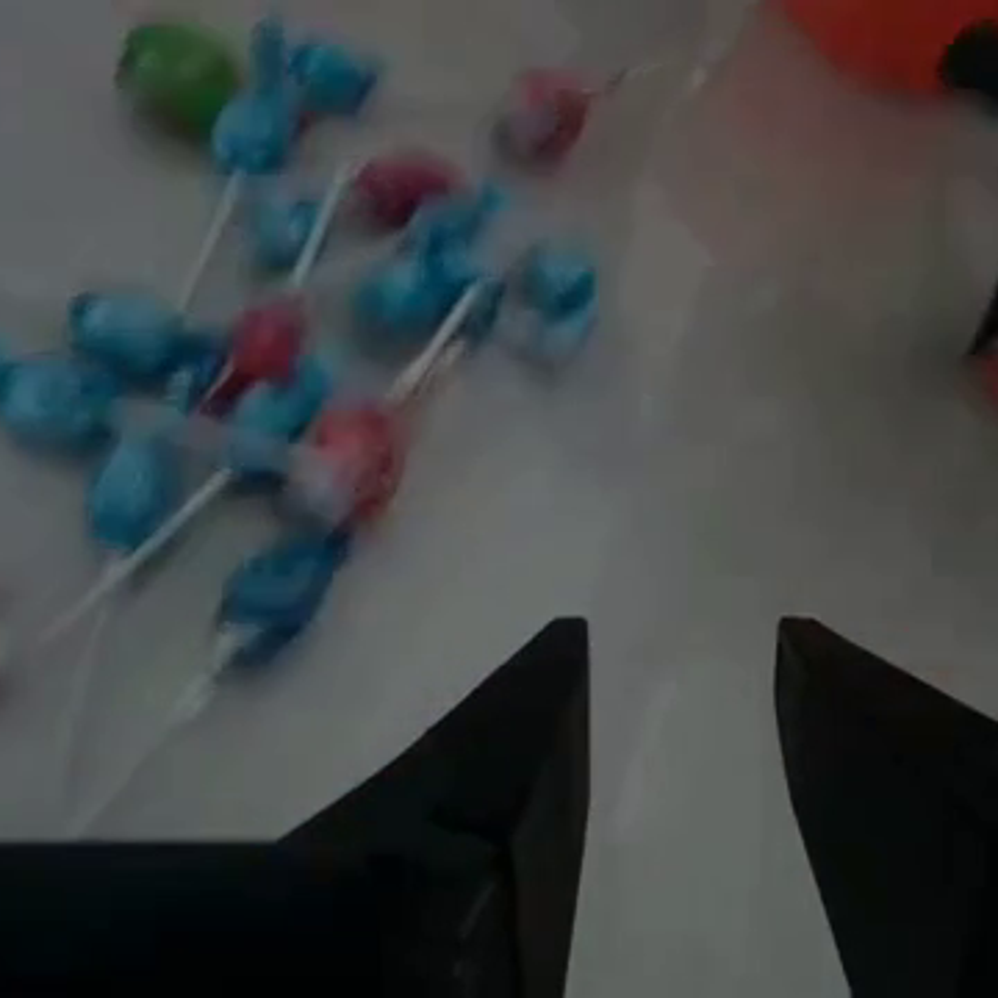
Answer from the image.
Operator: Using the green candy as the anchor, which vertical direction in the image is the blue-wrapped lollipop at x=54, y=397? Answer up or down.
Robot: down
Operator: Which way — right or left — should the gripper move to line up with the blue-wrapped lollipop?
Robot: left
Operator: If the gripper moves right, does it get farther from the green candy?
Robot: yes
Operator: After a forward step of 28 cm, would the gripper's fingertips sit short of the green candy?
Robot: no
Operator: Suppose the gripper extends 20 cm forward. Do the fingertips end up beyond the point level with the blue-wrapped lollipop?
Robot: yes
